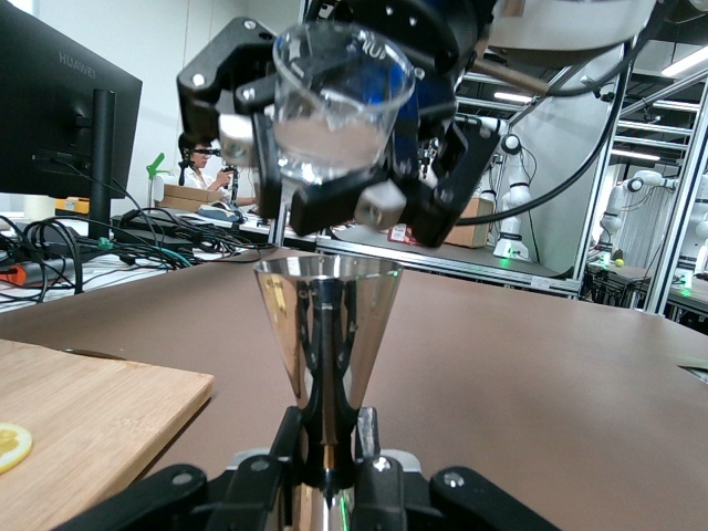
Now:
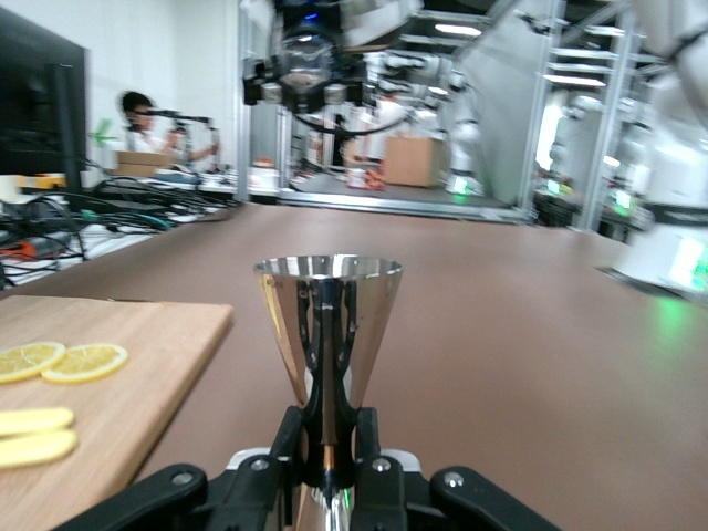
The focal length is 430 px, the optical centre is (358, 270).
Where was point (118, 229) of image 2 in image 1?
[134, 261]
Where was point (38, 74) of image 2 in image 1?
[84, 99]
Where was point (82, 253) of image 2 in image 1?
[76, 285]
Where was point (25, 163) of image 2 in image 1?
[56, 184]
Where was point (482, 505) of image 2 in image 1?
on the gripper
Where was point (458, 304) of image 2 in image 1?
[507, 401]
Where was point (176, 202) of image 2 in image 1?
[205, 239]
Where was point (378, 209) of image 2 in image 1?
[417, 266]
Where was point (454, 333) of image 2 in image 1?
[502, 448]
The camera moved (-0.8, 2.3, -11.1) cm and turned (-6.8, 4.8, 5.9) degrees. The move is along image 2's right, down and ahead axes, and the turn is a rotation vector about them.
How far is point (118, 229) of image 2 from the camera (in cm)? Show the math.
Same point in image 1: (134, 261)
Lens distortion: small
Corrected for the turn = (134, 261) rotated by (6.8, -4.8, -5.9) degrees = (82, 234)
Parallax in x = 82 − 118 = -36 px
Pixels from centre = 82 − 358 = -276 px
Depth = (focal length × move right − pixels from centre × move ahead) / parallax = (430 × (-0.8) − (-276) × (-11.1)) / (-36) = (-344 − 3063.6) / (-36) = -3407.6 / (-36) = 94.7 cm
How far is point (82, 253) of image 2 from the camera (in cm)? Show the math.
Same point in image 1: (76, 285)
Lens distortion: small
Corrected for the turn = (76, 285) rotated by (6.8, -4.8, -5.9) degrees = (22, 266)
Parallax in x = 22 − 82 = -60 px
Pixels from centre = 22 − 358 = -336 px
Depth = (focal length × move right − pixels from centre × move ahead) / parallax = (430 × (-0.8) − (-336) × (-11.1)) / (-60) = (-344 − 3729.6) / (-60) = -4073.6 / (-60) = 67.9 cm
